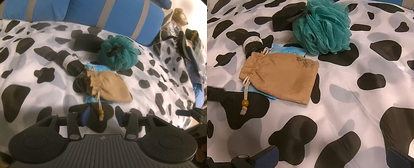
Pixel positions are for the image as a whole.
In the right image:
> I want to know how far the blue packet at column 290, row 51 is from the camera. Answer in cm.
34.6
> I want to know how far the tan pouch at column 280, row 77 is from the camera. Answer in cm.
28.8
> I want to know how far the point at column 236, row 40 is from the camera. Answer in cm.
41.8
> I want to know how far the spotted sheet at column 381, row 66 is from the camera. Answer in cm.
29.3
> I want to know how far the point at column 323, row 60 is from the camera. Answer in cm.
33.1
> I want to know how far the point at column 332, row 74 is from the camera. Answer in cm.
30.6
